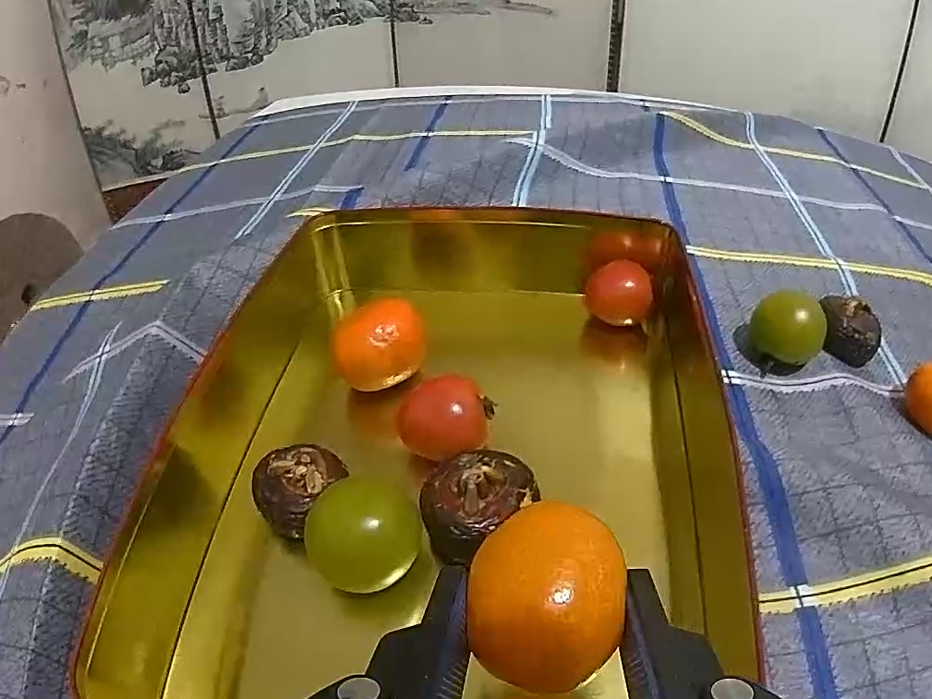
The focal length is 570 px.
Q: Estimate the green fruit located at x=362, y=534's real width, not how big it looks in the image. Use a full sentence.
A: For the green fruit located at x=362, y=534, the width is 34 mm.
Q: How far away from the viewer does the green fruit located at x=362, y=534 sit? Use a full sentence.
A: Looking through the camera, the green fruit located at x=362, y=534 is about 155 mm away.
